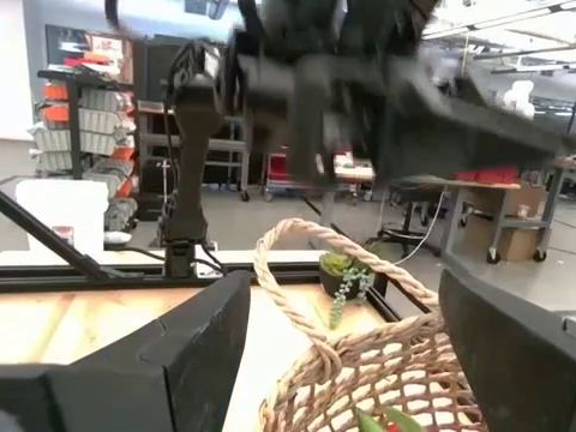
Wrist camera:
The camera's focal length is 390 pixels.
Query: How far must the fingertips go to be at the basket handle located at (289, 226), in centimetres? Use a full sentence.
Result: The separation between the fingertips and the basket handle located at (289, 226) measures 22.4 centimetres.
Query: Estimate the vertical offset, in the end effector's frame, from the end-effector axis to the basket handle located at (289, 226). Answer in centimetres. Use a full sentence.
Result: The up/down move of the end effector in its own frame that lines it up with the basket handle located at (289, 226) is 6.7 centimetres down.
